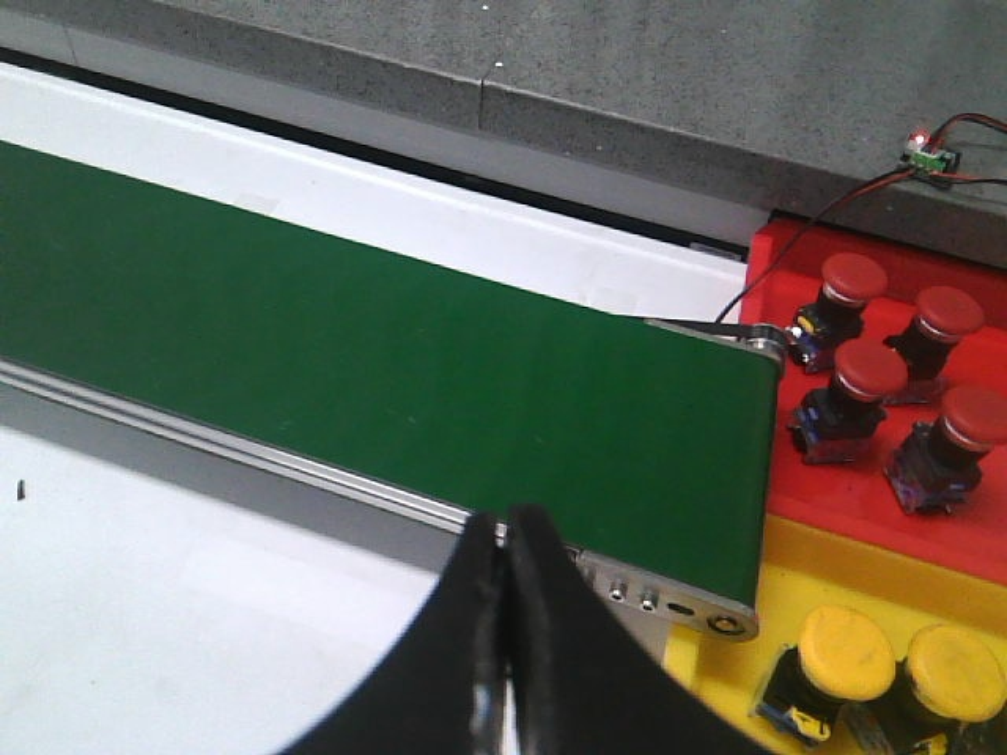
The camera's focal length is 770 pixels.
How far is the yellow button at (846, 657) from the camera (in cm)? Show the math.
Real size ~ 3.6 cm
Endpoints: (846, 607), (846, 699)
Size in the image = 699 - 607 = 92 px
Distance = focal length * real size / size in the image = 770 * 3.6 / 92 = 30.1 cm
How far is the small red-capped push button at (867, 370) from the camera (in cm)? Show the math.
Real size ~ 3.7 cm
Endpoints: (836, 370), (907, 370)
Size in the image = 907 - 836 = 71 px
Distance = focal length * real size / size in the image = 770 * 3.7 / 71 = 40.1 cm
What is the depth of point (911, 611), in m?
0.406
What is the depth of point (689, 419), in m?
0.393
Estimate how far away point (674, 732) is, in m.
0.062
